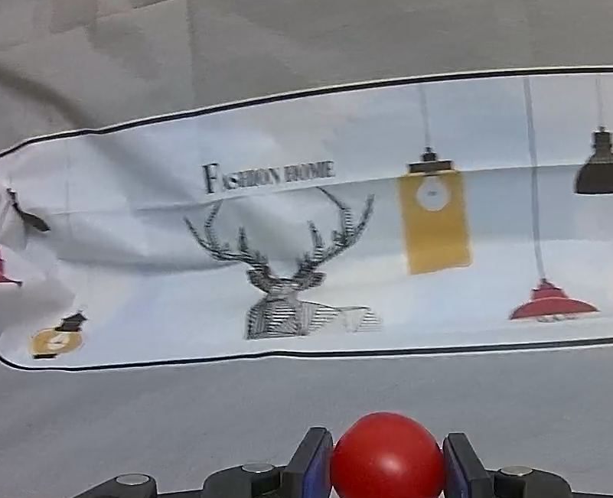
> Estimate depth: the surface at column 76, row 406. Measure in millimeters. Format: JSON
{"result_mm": 462}
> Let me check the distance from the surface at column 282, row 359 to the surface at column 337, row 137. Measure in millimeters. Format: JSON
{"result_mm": 216}
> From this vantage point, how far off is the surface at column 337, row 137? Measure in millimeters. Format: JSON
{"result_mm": 544}
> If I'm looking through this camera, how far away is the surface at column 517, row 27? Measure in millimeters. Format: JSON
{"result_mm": 481}
